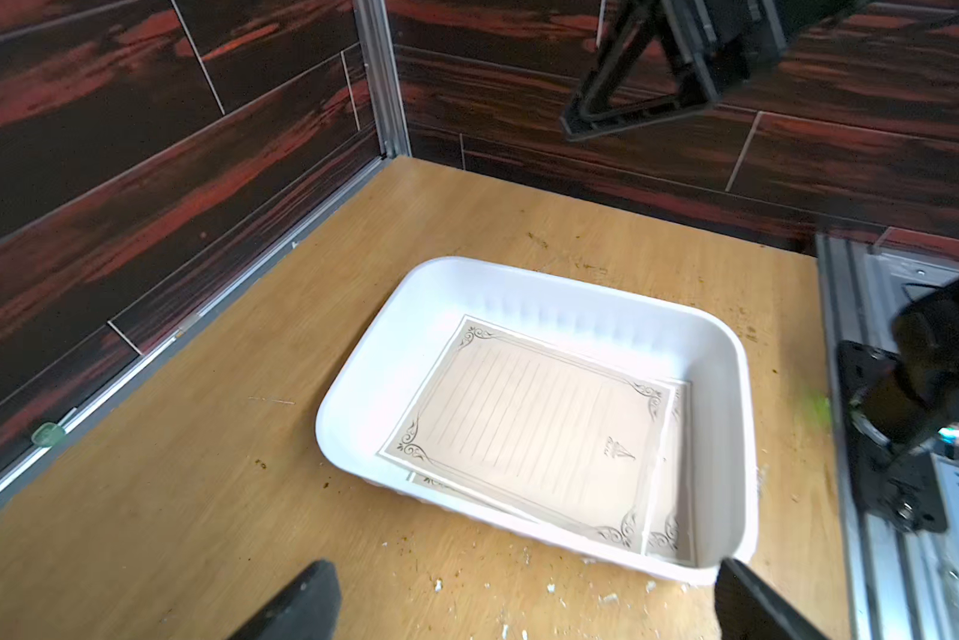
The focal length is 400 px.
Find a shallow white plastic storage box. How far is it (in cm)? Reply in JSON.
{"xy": [660, 338], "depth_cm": 42.8}
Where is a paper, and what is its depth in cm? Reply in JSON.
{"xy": [528, 426], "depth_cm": 39.9}
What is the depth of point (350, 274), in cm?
53.1
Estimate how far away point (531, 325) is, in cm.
46.9
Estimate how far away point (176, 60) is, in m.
0.398
